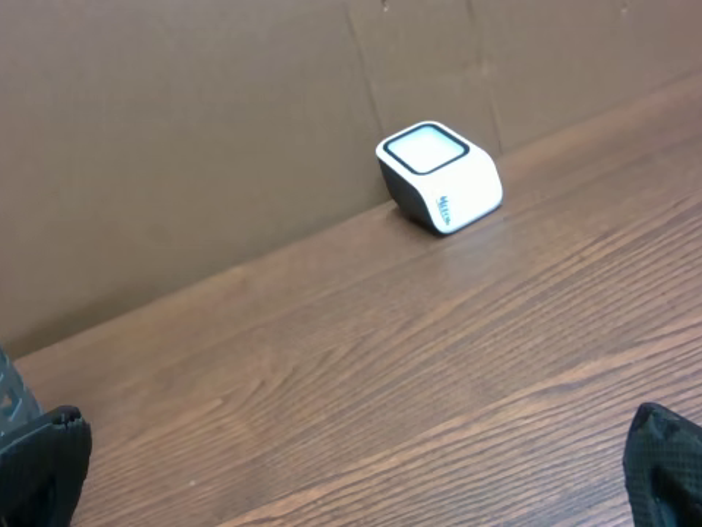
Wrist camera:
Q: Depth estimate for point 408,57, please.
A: Approx. 56.9 cm.
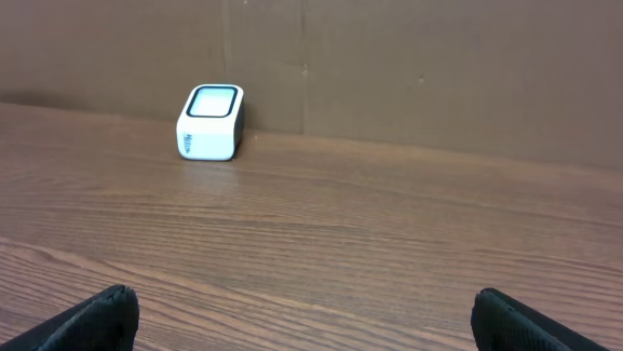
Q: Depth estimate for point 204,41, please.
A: Approx. 61.6 cm.
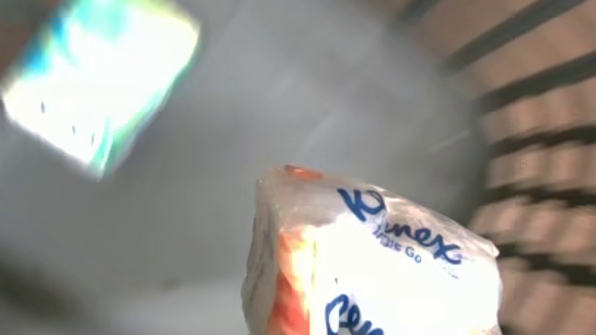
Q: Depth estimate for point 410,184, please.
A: Approx. 27.9 cm.
